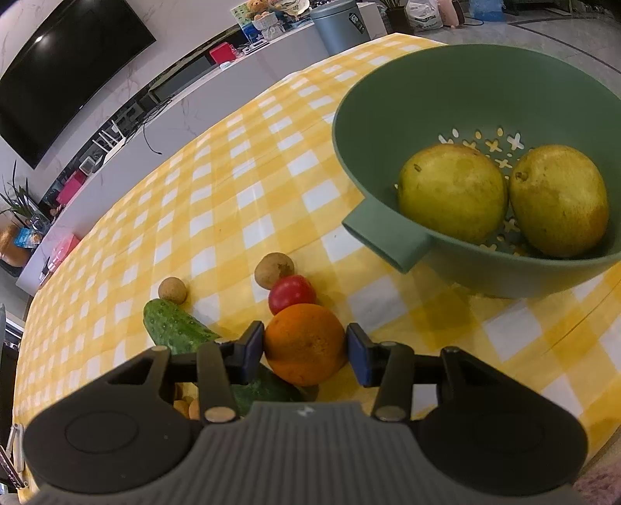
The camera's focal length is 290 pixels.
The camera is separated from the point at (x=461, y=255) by 3 inches.
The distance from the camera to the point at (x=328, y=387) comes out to 6 inches.
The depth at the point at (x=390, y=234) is 4 inches.
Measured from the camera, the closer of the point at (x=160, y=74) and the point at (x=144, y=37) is the point at (x=144, y=37).
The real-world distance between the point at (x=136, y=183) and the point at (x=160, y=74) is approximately 27 inches.
